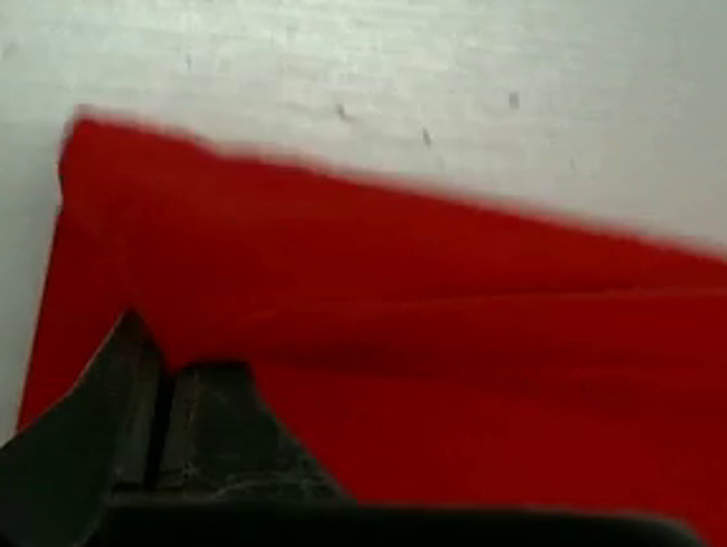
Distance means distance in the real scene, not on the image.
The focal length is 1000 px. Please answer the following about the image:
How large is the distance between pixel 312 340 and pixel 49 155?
0.223 ft

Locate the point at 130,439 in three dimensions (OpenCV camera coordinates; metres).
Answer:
(-0.022, 0.016, 0.094)

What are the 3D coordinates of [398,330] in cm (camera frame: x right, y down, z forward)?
(0.7, 1.1, 20.7)

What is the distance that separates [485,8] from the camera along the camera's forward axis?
0.705 ft

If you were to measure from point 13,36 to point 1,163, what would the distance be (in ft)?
0.09

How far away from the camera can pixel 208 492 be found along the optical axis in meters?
0.08

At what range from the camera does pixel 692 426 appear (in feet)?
0.73

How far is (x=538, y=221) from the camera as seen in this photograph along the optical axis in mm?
222

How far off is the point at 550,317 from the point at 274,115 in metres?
0.07

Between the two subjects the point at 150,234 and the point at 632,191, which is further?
the point at 632,191

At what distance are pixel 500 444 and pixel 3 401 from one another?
107mm

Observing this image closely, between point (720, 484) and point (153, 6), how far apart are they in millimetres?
157

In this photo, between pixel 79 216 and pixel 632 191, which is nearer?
pixel 79 216

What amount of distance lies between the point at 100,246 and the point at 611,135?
112 millimetres

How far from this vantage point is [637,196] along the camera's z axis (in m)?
0.23

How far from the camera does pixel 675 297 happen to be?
216 mm

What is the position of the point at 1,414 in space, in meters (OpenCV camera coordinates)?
(-0.079, 0.031, 0.210)

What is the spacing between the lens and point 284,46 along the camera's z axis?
0.685 feet

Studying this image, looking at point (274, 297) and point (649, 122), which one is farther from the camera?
point (649, 122)

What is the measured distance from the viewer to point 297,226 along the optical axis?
205 millimetres

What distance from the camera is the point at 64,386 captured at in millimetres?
208
